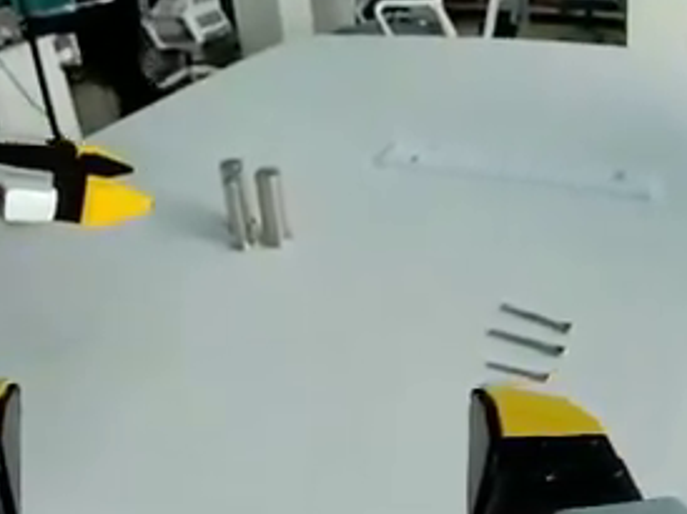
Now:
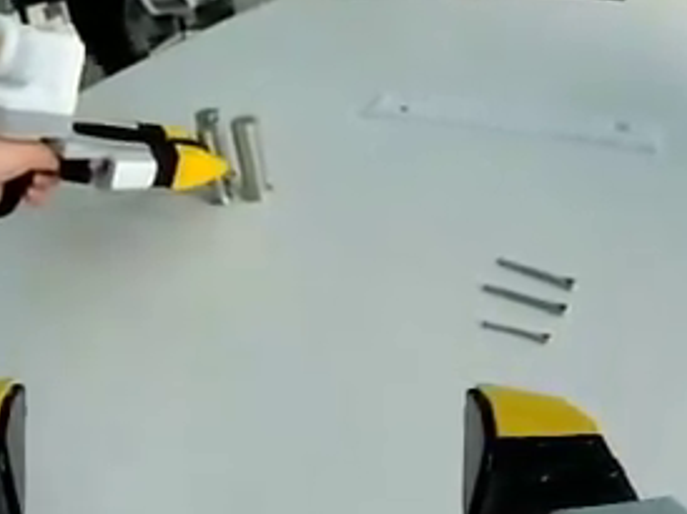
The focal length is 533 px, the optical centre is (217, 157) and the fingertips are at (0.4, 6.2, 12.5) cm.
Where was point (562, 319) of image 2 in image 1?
[560, 360]
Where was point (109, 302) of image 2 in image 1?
[129, 339]
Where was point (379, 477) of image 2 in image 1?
[388, 501]
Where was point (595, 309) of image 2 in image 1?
[593, 350]
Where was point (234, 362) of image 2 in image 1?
[254, 398]
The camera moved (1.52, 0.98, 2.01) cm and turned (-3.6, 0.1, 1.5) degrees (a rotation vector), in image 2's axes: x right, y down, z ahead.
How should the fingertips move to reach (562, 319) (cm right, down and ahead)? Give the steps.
Same point in image 1: (560, 360)
Lens distortion: too large to triangulate
Depth by eye ≈ 23.5 cm
Right of the camera ≈ 18.7 cm
Down from the camera ≈ 8.8 cm
Offset = (right, down, depth) − fingertips = (18.7, 8.8, 23.5) − (0.4, 6.2, 12.5) = (18.3, 2.6, 11.0) cm
Between the fingers? no
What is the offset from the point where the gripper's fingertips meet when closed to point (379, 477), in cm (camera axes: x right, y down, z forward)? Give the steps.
Same point in image 1: (388, 501)
Lens distortion: too large to triangulate
Depth by eye ≈ 19.0 cm
Right of the camera ≈ 6.9 cm
Down from the camera ≈ 13.7 cm
Offset = (right, down, depth) − fingertips = (6.9, 13.7, 19.0) − (0.4, 6.2, 12.5) = (6.5, 7.5, 6.5) cm
Between the fingers? no
